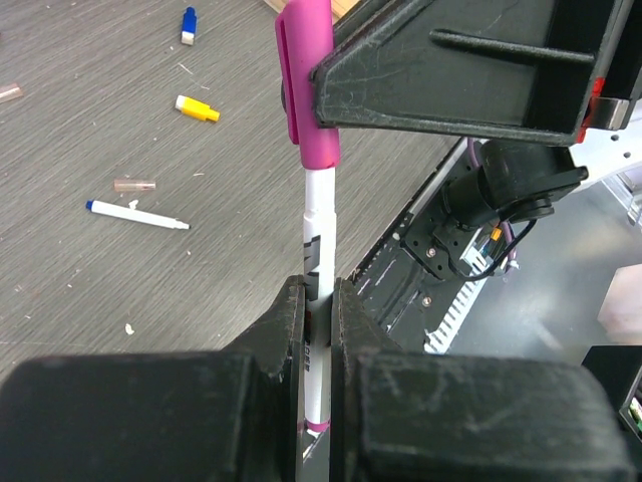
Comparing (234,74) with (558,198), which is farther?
(234,74)

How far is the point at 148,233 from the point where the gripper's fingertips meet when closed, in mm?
245

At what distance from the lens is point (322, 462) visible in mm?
349

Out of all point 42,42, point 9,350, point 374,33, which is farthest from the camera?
point 42,42

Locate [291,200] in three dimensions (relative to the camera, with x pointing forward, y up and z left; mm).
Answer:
(403, 44, 31)

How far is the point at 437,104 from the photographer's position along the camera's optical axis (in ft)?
0.351

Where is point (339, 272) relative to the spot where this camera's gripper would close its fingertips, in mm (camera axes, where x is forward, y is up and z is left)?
(255, -14, -21)

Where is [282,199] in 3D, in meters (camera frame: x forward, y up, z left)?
(0.400, 0.044, 0.039)

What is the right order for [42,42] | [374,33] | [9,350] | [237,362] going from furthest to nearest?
[42,42]
[9,350]
[374,33]
[237,362]

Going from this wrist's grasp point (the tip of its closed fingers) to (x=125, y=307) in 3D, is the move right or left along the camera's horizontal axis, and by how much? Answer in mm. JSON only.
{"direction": "left", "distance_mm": 159}

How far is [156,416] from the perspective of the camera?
0.031 meters

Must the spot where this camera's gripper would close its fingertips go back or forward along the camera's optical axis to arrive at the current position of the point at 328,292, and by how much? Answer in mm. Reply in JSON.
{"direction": "back", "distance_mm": 24}

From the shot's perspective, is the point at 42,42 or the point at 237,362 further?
the point at 42,42

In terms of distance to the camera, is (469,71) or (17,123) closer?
(469,71)

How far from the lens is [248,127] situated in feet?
1.328

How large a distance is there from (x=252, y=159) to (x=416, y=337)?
254mm

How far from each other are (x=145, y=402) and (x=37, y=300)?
0.338 meters

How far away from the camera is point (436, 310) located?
1.429 feet

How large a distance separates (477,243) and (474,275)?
0.045 meters

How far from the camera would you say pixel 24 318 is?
0.293 metres

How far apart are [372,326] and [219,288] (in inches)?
10.96

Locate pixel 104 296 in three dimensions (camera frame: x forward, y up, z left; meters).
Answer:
(0.318, -0.044, 0.176)

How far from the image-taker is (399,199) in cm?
45.7

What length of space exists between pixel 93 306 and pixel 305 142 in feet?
0.938

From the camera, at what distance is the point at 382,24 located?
0.302 ft

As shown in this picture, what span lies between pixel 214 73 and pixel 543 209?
0.350m

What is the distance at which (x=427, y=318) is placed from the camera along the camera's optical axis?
42.8 cm
